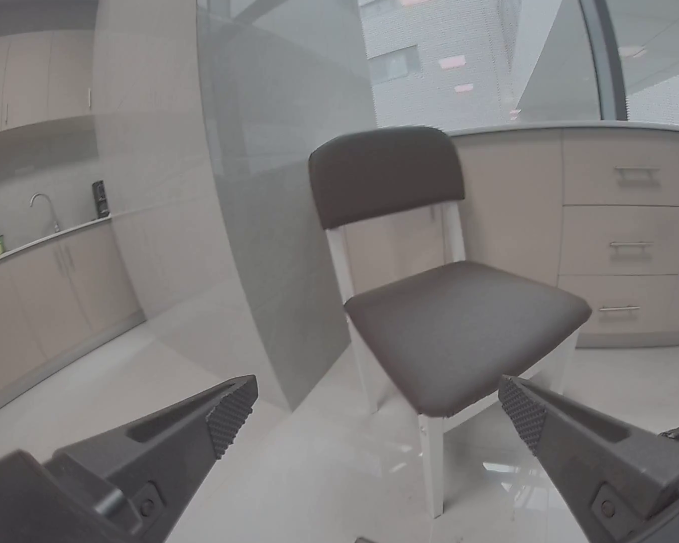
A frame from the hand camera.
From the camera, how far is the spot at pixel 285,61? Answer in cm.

Approx. 69.1 centimeters.

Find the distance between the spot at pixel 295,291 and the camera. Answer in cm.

Approx. 85.0 centimeters.

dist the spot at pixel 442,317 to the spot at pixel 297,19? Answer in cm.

Approx. 107.6 centimeters.

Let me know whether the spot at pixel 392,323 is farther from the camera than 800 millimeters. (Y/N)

N.

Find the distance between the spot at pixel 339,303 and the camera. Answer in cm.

Approx. 108.5 centimeters.

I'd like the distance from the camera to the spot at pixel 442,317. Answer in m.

Approx. 0.431 meters.

